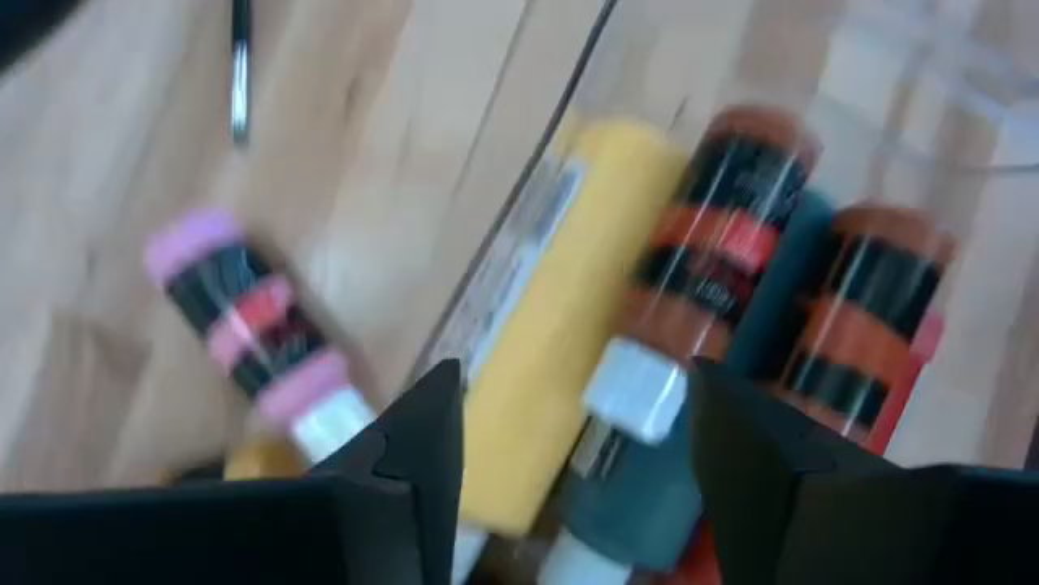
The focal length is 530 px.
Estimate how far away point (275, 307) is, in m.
0.181
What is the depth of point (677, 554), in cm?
16.6
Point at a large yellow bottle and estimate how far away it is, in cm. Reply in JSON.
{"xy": [552, 309], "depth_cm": 16.6}
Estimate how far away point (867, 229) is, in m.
0.152
